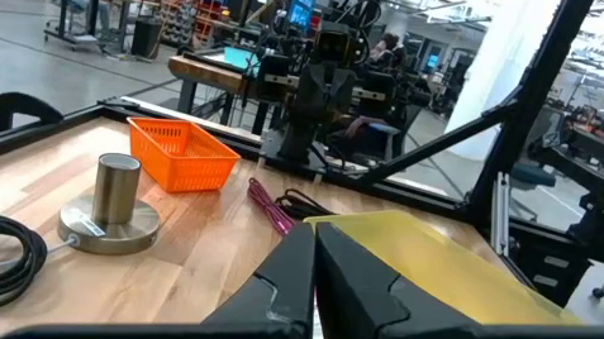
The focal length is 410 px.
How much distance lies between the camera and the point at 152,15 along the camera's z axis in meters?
4.967

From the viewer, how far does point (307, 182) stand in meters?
0.742

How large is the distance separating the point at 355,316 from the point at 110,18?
5.875m

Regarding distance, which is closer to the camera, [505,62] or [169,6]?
[505,62]

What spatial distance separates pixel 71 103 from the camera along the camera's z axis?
11.301 feet

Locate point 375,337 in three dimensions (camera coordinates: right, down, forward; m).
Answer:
(0.010, 0.024, 0.058)

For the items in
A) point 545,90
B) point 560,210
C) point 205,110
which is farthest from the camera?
point 560,210

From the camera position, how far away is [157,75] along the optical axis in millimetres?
5044

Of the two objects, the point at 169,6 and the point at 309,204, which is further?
the point at 169,6

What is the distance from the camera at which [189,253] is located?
42.9cm

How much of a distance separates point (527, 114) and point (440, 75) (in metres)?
4.188

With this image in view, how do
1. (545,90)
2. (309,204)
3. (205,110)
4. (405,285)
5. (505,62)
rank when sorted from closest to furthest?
(405,285) < (309,204) < (545,90) < (205,110) < (505,62)

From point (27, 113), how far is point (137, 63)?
5.115 meters

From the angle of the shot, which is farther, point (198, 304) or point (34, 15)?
point (34, 15)

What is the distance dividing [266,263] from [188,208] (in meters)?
0.465

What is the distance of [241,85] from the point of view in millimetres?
1757

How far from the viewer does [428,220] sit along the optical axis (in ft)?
2.457

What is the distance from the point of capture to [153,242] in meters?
0.424

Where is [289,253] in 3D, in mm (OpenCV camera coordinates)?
(-3, 17, 84)

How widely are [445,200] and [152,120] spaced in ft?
1.872

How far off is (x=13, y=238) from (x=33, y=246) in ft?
0.178

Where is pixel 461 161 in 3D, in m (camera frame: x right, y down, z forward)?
(2.040, -0.104, 5.340)

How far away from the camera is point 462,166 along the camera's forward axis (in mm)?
5163
